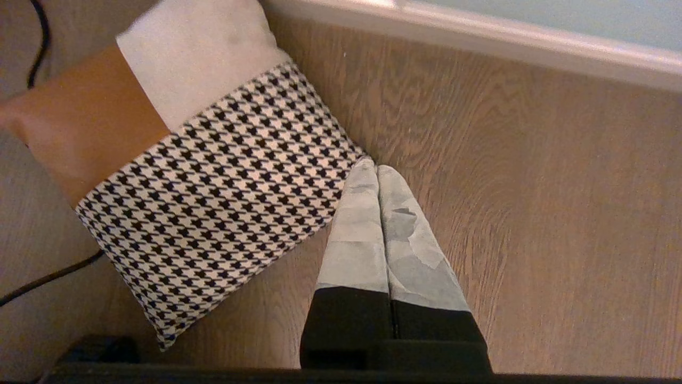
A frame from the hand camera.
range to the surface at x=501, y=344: 0.620 m
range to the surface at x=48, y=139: 0.461 m
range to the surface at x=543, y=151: 0.623 m
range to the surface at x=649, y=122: 0.636 m
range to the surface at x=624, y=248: 0.633 m
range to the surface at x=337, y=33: 0.605 m
